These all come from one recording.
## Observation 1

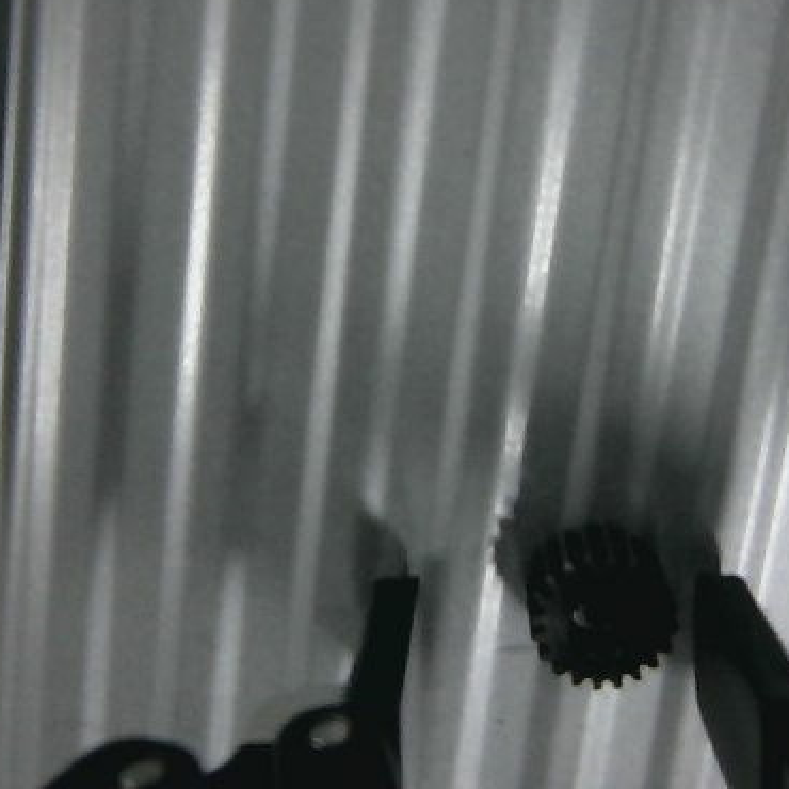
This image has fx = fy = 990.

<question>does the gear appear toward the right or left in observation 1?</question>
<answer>right</answer>
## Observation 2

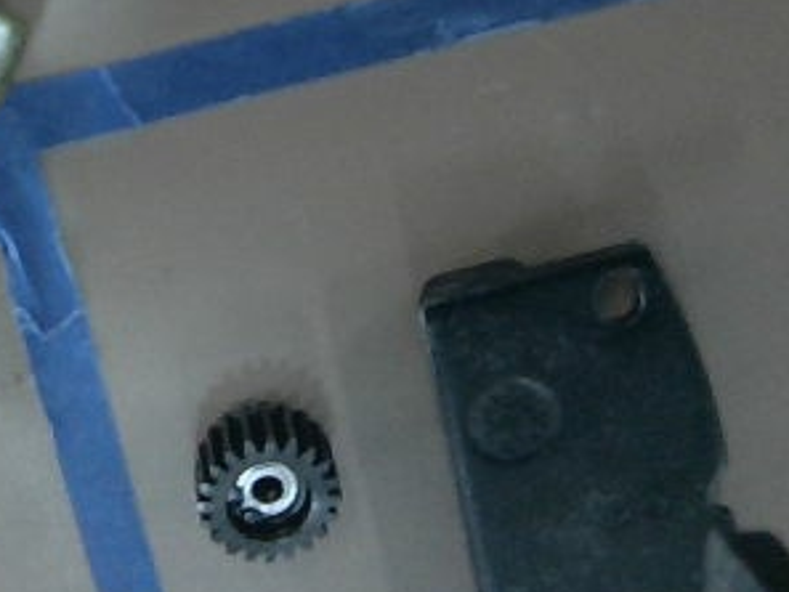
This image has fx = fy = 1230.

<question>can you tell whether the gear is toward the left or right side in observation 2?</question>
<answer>left</answer>
